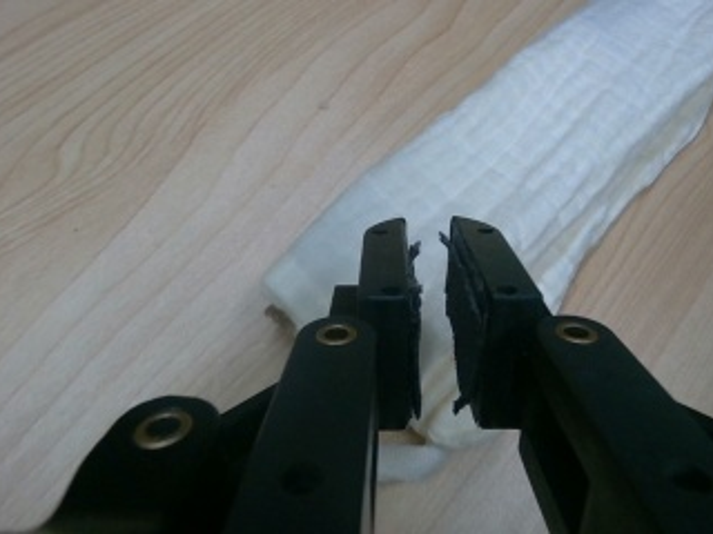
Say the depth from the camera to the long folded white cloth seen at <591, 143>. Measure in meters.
0.17 meters.

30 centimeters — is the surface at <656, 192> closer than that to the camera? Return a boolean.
True

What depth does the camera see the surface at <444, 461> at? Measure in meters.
0.14 meters.

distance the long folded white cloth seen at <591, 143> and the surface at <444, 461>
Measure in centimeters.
12 centimeters.

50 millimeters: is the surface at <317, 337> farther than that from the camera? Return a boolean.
True

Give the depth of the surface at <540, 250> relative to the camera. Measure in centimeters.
16 centimeters.

